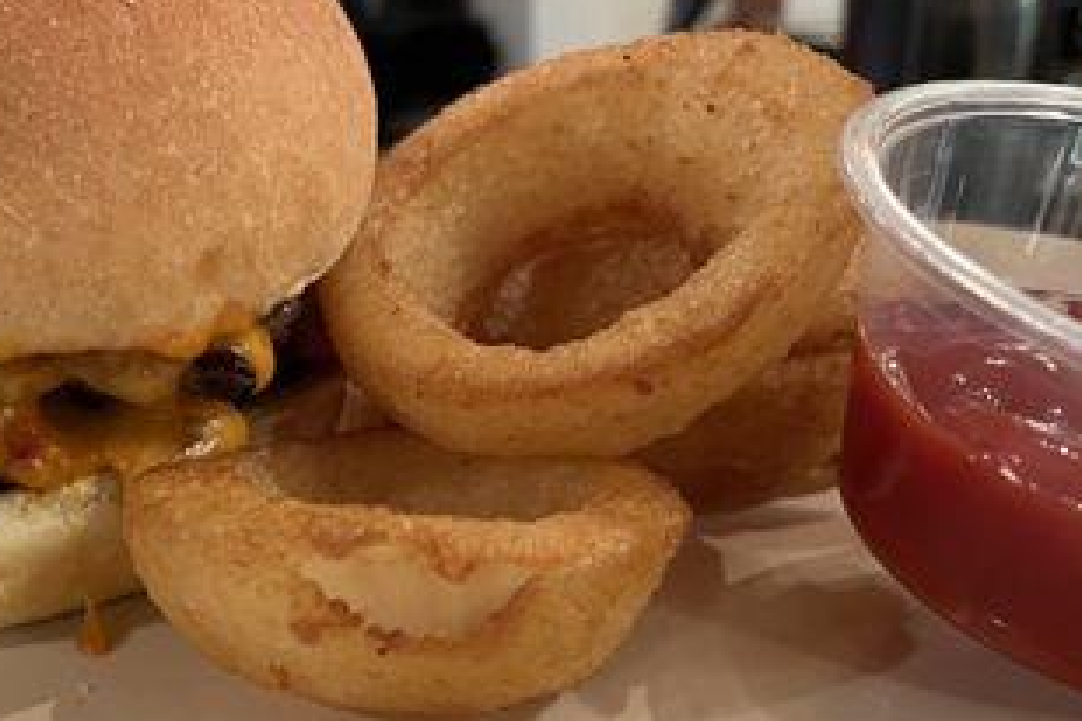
Input: Please estimate how far the surface at [1024, 582] lies from the onion ring at [404, 565]. Measure in millimeters.
Output: 78
Input: Is the onion ring at [404, 565] more distant from the camera than 100mm? Write 1 for yes and 0 for no.
Output: 1
Input: Compute the norm of the vector from the surface at [1041, 715] to the surface at [82, 8]. Measure in millimeters.
Output: 154
Input: I want to know how far the surface at [1041, 715] is from the camera. Measure in millimeters.
Output: 336
Input: Check: the surface at [1024, 582] nearer than 600mm to camera? Write 1 for yes and 0 for no.
Output: 1
